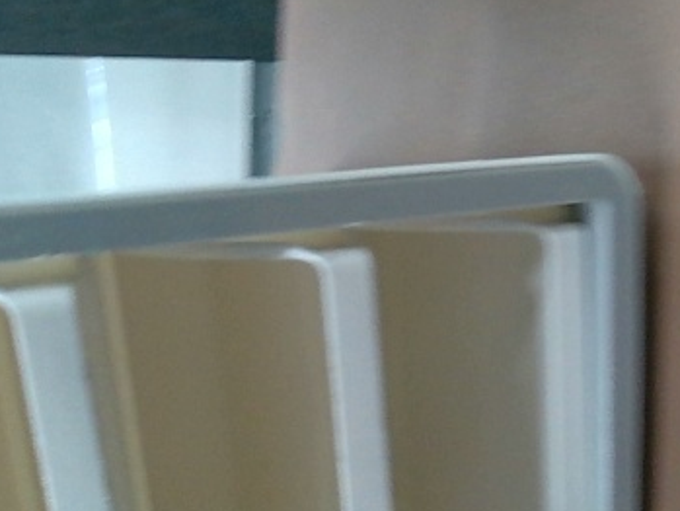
* **depth of the point at (408, 476) (m):** 0.240
* **estimated 3D distance, the point at (336, 221) to the point at (558, 6) (m):** 0.130
* **nearer the camera, the point at (558, 6) or the point at (92, 476):** point at (92, 476)
* **the point at (61, 457) to the point at (408, 476) straight line (m):** 0.112
* **camera-to-point at (115, 426) distance (m):** 0.174
* **the point at (61, 457) depth (from camera) (m):** 0.170
